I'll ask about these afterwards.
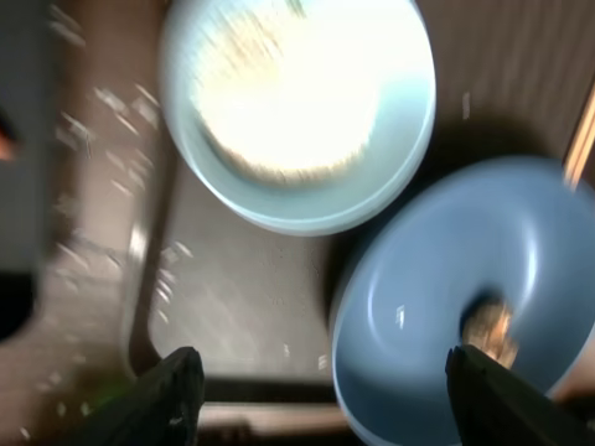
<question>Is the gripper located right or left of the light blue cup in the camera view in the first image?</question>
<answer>left</answer>
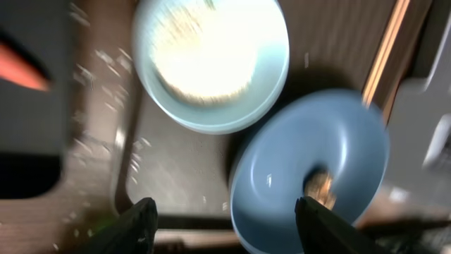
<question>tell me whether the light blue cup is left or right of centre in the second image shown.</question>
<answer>right</answer>
